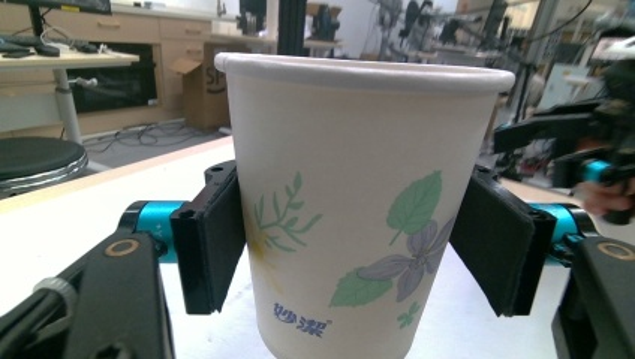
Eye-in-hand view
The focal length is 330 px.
Question: How far away from the viewer does the flower-printed cup at (x=360, y=202) sit? I need it in feet.
Answer: 0.2 feet

Question: Range to the spot at pixel (x=217, y=150)? I need it in feet.
Answer: 1.6 feet

Question: What margin of depth does the spot at pixel (x=566, y=84) have over the spot at pixel (x=220, y=319)? I need it in feet.
Answer: 11.7 feet

Question: I want to know how far the spot at pixel (x=35, y=29) is from the camera. I need it in feet.
Answer: 4.8 feet

